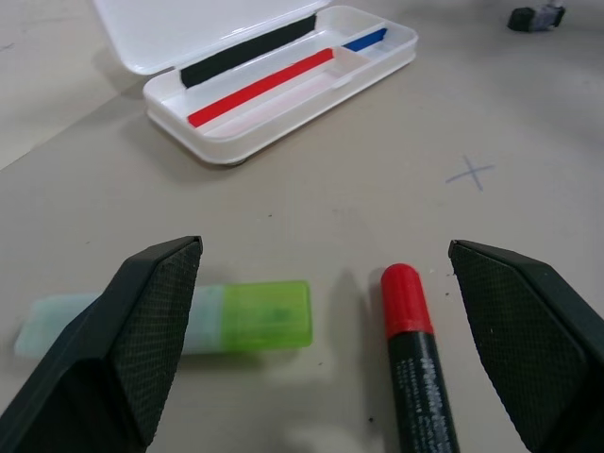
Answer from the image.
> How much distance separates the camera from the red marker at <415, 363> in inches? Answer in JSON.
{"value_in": 4.9}
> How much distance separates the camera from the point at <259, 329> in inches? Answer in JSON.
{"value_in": 5.3}
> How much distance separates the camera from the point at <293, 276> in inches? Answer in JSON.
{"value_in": 6.5}
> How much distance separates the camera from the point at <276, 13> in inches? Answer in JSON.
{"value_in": 11.3}
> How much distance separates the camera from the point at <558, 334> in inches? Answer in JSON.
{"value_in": 2.4}
